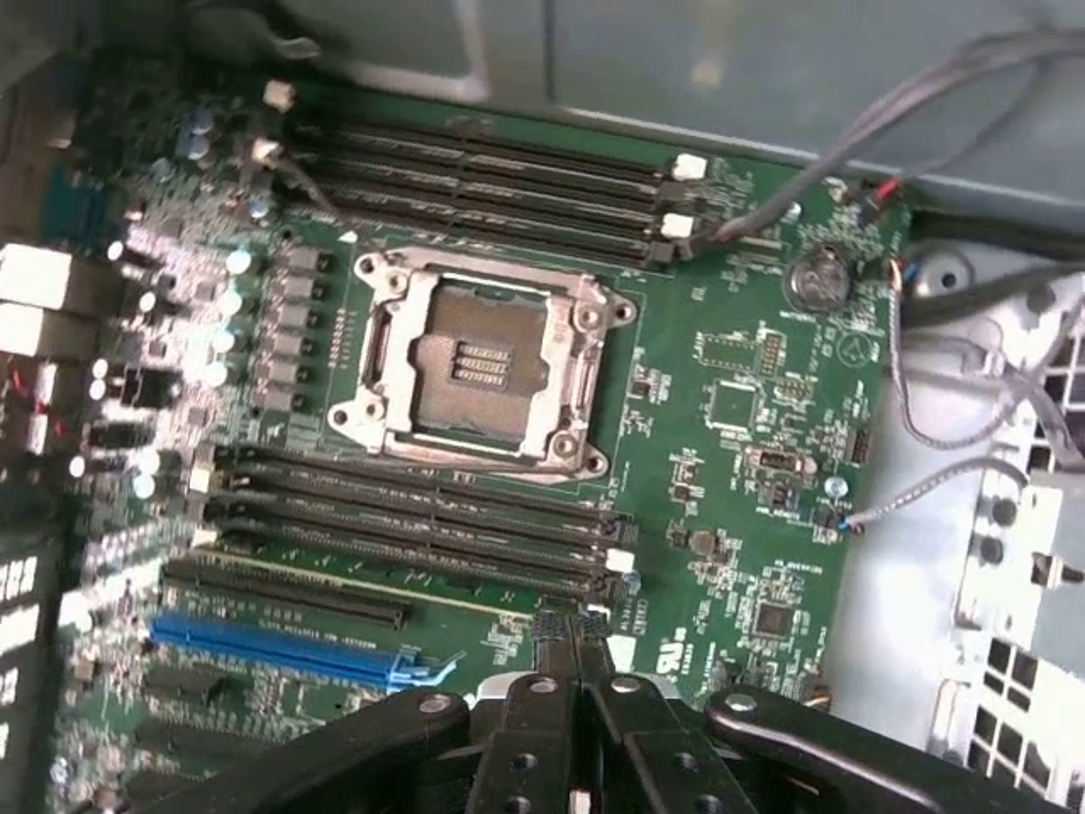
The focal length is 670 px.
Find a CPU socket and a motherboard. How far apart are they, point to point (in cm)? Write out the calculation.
CPU socket: at (480, 348), depth ~ 24.1 cm
Motherboard: at (419, 389), depth ~ 24.1 cm
Offset in the image plane ~ 2.6 cm
Depth offset = 24.1 - 24.1 = 0.0 cm
Straight-line distance = sqrt(offset in the image plane**2 + depth offset**2) = sqrt(2.6**2 + 0.0**2) = 2.6 cm
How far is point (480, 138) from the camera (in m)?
0.240
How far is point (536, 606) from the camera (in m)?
0.243
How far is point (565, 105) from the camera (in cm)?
23.2
